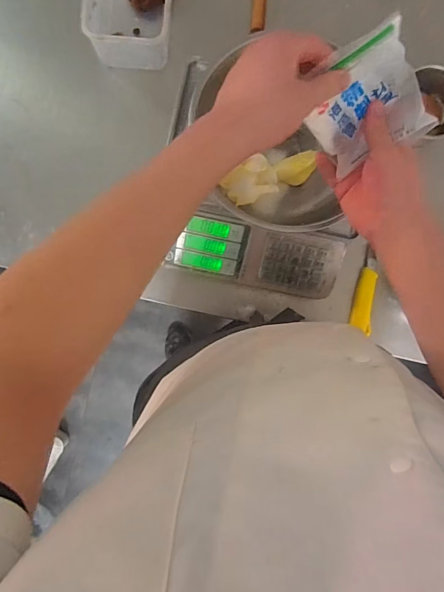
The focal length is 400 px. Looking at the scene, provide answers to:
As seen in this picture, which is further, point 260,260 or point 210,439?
point 260,260

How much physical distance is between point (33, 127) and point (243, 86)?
1.934 ft

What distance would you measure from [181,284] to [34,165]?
14.17 inches

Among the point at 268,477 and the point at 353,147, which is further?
the point at 353,147

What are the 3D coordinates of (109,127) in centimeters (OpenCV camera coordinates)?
(-21.5, -32.4, 75.7)

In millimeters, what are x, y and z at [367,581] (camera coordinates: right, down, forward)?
(63, 122, 179)

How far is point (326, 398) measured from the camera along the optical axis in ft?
0.919

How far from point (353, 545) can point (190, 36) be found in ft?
2.707

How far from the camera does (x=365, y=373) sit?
1.001 feet

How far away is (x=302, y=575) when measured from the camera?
0.184 m

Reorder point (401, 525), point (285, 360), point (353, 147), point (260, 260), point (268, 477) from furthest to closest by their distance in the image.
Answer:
point (260, 260), point (353, 147), point (285, 360), point (268, 477), point (401, 525)

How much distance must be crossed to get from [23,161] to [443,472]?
2.669ft

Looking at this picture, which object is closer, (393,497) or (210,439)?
(393,497)

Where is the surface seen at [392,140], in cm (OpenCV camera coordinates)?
(18.6, -17.1, 42.9)

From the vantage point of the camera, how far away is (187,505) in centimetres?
20.5

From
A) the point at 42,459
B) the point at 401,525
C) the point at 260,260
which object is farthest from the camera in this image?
the point at 260,260

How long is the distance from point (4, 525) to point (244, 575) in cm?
11.5

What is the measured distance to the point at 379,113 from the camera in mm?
424

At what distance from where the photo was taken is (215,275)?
0.725m

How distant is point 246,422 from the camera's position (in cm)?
26.3

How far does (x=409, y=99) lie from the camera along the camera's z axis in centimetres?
41.5

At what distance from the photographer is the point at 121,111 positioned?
0.757 metres

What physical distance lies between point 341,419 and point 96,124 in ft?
2.353
